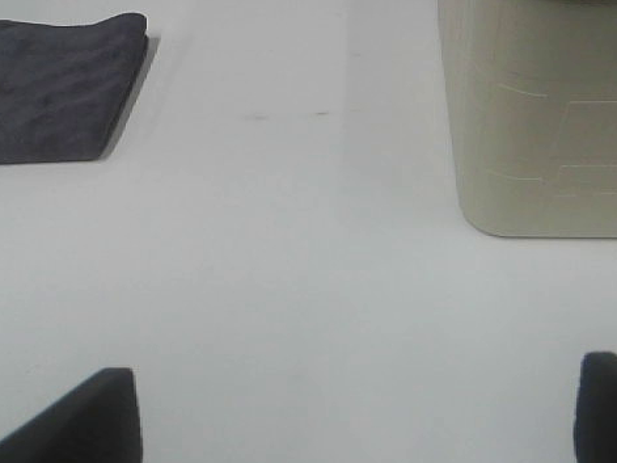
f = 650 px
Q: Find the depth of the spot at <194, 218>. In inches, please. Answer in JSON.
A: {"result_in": 18.6}
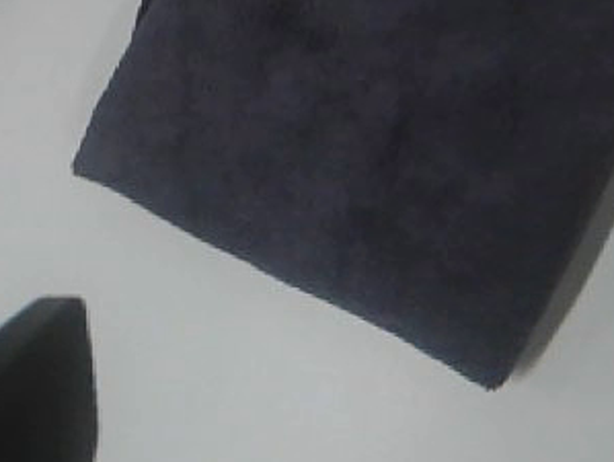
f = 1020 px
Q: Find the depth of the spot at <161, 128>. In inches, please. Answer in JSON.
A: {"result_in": 11.9}
